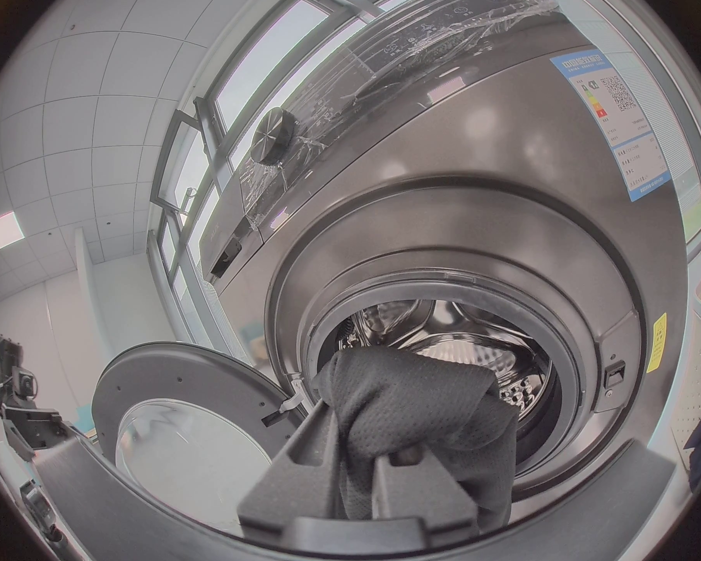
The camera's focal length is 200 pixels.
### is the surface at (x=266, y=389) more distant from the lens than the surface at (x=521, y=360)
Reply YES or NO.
NO

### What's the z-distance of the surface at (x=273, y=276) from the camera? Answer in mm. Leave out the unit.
231

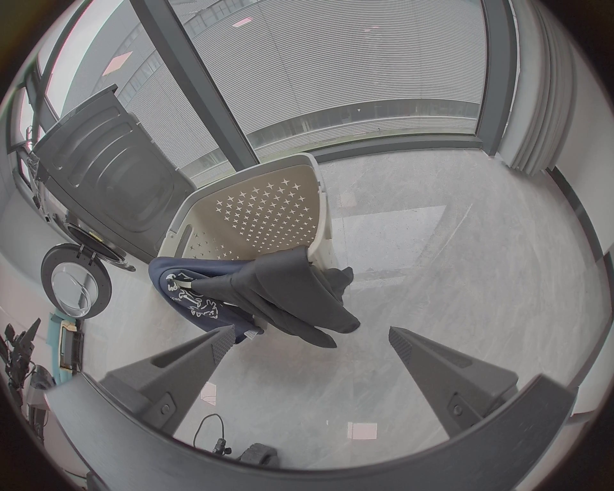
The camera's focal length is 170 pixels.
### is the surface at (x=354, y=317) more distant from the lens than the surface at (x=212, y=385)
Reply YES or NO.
NO

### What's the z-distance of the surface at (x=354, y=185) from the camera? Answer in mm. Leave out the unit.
742

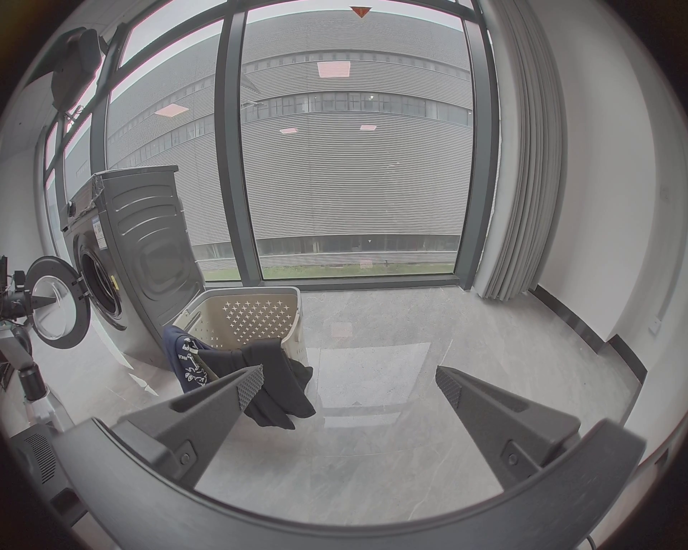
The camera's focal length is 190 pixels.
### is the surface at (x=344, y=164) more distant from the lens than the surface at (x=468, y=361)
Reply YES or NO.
YES

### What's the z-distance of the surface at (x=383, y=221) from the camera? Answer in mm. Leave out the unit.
1139

